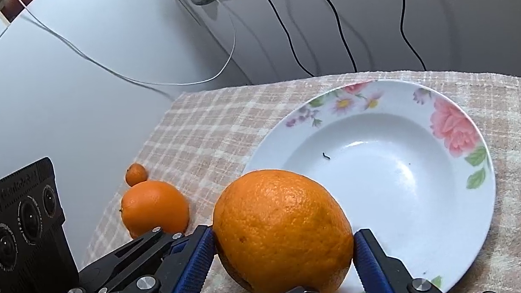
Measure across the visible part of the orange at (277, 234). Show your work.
True span: about 5.9 cm
Edge pixels: (215, 236), (351, 233)
Apparent span = sqrt((351 - 215)^2 + (236 - 233)^2) = 136 px
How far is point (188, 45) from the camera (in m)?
0.521
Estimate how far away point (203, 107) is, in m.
0.409
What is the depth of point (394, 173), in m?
0.172
